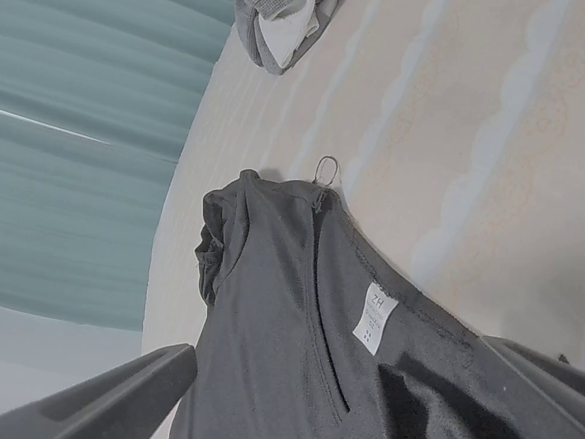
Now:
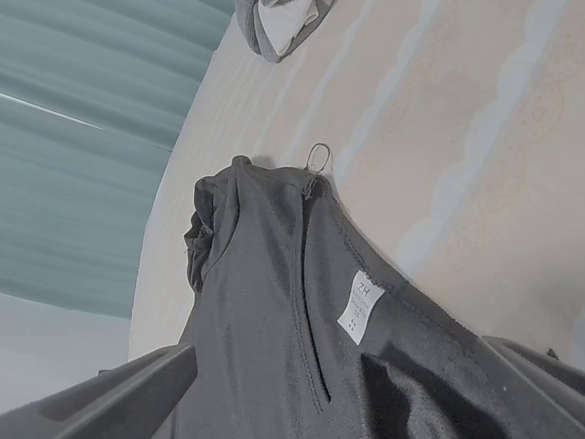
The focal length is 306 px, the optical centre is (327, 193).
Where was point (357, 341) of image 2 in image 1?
[373, 352]
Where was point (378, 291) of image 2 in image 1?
[392, 303]
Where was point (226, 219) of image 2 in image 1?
[236, 232]
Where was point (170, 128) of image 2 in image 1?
[174, 140]
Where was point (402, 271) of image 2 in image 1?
[414, 281]
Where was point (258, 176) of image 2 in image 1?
[267, 190]
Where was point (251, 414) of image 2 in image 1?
[269, 425]
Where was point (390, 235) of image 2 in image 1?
[401, 247]
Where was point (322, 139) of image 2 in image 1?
[329, 152]
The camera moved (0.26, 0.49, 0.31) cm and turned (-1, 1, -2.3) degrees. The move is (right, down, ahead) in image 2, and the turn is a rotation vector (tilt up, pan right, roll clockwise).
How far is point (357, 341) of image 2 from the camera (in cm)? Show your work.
Same point in image 1: (373, 352)
Lens distortion: too large to triangulate
Depth ≈ 13.9 cm
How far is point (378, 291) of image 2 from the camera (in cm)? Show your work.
Same point in image 1: (392, 303)
Lens distortion: small
With the camera's turn undone = (392, 303) rotated by (1, -1, 2.3) degrees = (382, 299)
Disparity in y = 299 − 291 = 8 px, too small to triangulate
Depth ≈ 13.7 cm
